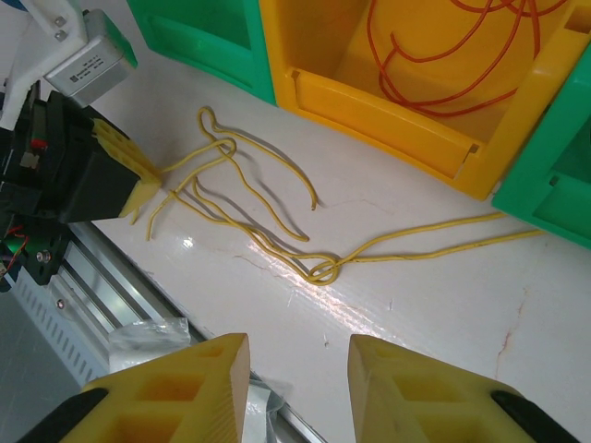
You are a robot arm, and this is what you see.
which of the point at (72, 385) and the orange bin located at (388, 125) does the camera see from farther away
the point at (72, 385)
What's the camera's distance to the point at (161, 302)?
297 mm
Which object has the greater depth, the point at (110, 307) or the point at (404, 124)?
the point at (110, 307)
